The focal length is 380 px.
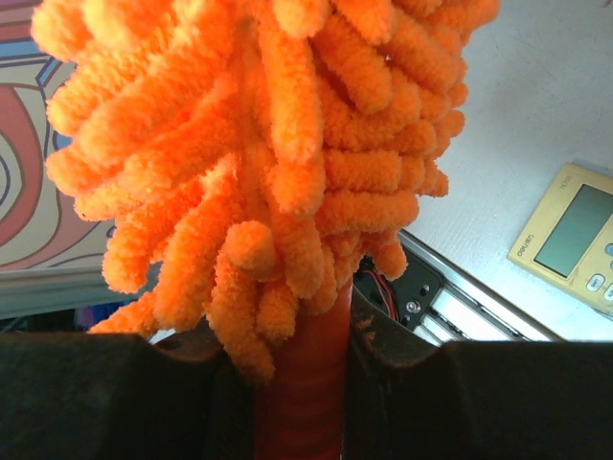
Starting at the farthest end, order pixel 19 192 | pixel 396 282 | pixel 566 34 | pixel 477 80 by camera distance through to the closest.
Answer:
pixel 19 192 > pixel 396 282 > pixel 477 80 > pixel 566 34

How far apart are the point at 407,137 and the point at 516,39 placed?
0.281 metres

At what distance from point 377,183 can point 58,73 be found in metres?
0.485

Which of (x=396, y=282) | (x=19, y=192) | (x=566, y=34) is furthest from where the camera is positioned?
(x=19, y=192)

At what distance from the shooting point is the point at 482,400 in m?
0.032

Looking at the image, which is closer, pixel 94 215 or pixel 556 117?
pixel 94 215

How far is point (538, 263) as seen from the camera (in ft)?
0.878

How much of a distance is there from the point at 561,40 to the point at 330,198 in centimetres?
29.1

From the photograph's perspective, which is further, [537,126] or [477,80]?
[477,80]

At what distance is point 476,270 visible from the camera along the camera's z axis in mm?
311

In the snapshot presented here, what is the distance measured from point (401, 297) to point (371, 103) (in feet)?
0.992

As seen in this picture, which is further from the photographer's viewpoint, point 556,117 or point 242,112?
point 556,117

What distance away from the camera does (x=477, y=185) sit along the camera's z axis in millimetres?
308

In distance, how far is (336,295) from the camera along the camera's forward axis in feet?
0.276

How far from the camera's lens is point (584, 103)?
257mm

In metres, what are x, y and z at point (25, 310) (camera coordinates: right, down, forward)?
(-0.404, 0.109, 0.542)

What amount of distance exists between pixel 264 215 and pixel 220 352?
1.01 inches

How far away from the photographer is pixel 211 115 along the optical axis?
0.064m

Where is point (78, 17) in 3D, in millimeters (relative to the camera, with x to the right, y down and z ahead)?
(-37, -35, 61)

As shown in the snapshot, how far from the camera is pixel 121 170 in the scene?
0.212 feet

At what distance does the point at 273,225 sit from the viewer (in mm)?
67

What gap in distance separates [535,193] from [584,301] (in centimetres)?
8.2

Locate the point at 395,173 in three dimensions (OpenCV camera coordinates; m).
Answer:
(0.018, -0.012, 0.075)
